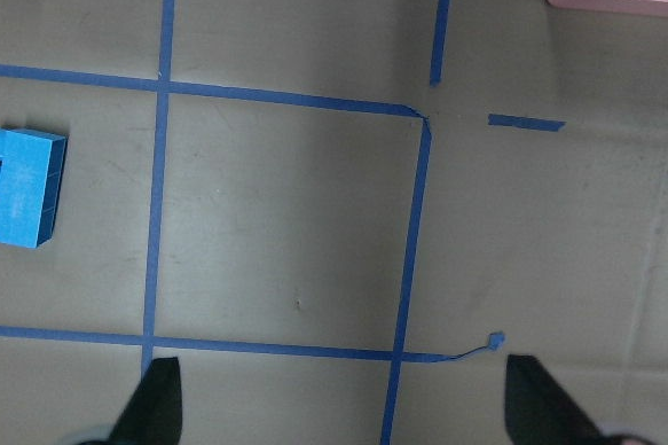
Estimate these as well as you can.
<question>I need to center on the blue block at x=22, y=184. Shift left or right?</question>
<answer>left</answer>
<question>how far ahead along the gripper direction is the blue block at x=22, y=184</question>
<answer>28.5 centimeters</answer>
